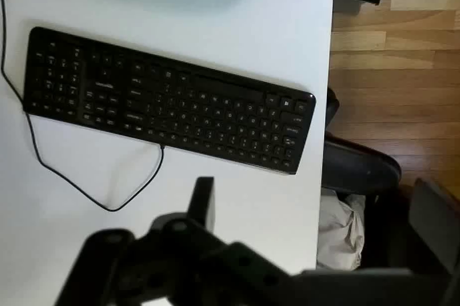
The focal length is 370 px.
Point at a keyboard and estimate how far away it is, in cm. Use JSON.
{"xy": [107, 87], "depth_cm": 57.5}
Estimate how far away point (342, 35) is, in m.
1.233
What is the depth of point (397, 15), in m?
1.204
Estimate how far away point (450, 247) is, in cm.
13.0
